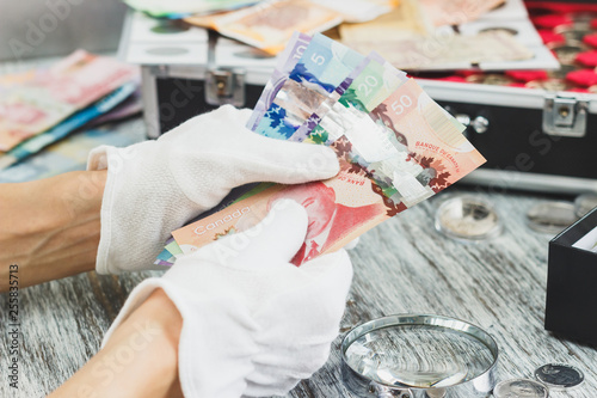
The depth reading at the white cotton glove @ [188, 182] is 62.6 cm.
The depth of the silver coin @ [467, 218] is 73.8 cm.
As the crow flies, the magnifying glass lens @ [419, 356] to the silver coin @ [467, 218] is 16.6 cm.
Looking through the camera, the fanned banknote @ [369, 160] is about 63.1 cm away.
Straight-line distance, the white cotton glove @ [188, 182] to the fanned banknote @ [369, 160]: 9.2 cm.
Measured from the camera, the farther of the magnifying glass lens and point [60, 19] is point [60, 19].
